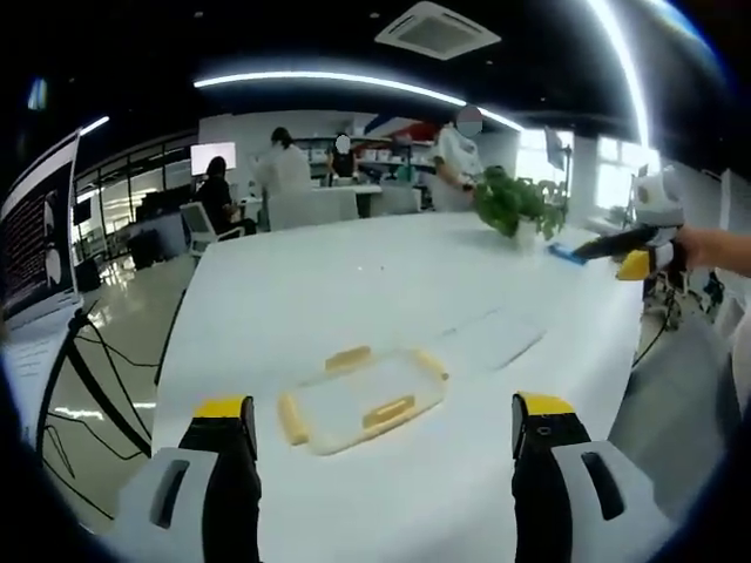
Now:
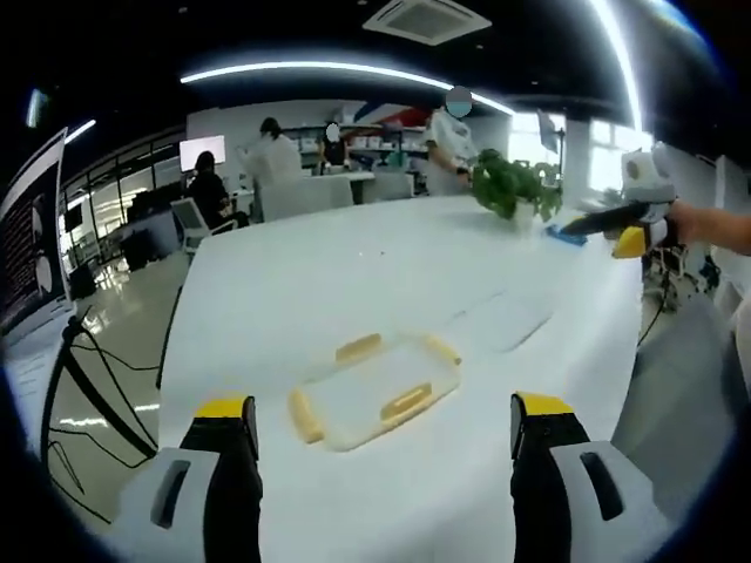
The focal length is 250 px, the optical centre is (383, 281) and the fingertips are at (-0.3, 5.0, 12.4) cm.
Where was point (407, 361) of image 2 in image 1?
[395, 374]
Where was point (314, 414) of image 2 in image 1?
[300, 417]
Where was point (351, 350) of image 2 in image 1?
[341, 360]
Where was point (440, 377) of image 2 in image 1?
[425, 390]
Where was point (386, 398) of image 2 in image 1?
[369, 406]
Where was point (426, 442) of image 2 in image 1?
[406, 452]
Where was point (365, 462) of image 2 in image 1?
[348, 467]
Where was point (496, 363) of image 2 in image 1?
[485, 380]
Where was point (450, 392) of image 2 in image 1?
[434, 405]
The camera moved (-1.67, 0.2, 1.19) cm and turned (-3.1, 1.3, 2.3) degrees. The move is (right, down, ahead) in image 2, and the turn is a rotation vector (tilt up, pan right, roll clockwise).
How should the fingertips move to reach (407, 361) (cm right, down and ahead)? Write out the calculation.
Same point in image 1: (395, 374)
Lens distortion: too large to triangulate
Depth ≈ 30.1 cm
Right of the camera ≈ 3.1 cm
Down from the camera ≈ 10.1 cm
Offset = (right, down, depth) − fingertips = (3.1, 10.1, 30.1) − (-0.3, 5.0, 12.4) = (3.4, 5.1, 17.7) cm
Would the fingertips close on that exact spot? no
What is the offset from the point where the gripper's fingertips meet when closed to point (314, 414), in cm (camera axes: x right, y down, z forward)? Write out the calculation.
Same point in image 1: (300, 417)
Lens distortion: too large to triangulate
Depth ≈ 23.0 cm
Right of the camera ≈ -7.3 cm
Down from the camera ≈ 14.0 cm
Offset = (right, down, depth) − fingertips = (-7.3, 14.0, 23.0) − (-0.3, 5.0, 12.4) = (-7.0, 9.0, 10.6) cm
Would the fingertips close on that exact spot? no
